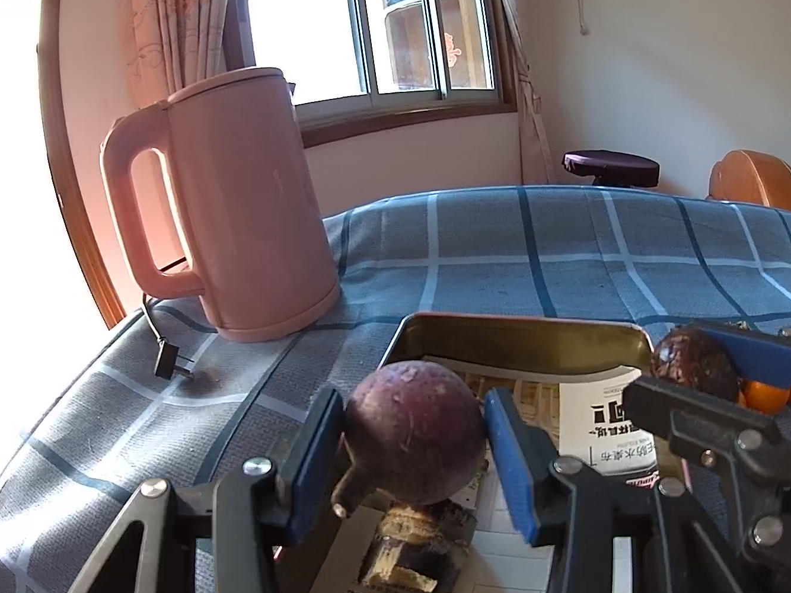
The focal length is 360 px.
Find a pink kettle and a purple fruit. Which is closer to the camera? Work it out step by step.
Pink kettle: at (227, 138), depth ≈ 23.1 cm
Purple fruit: at (415, 427), depth ≈ 10.2 cm
Depths: 10.2 < 23.1
Closer to the camera: purple fruit
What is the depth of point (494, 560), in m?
0.128
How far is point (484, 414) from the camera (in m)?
0.115
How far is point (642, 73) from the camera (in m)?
1.638
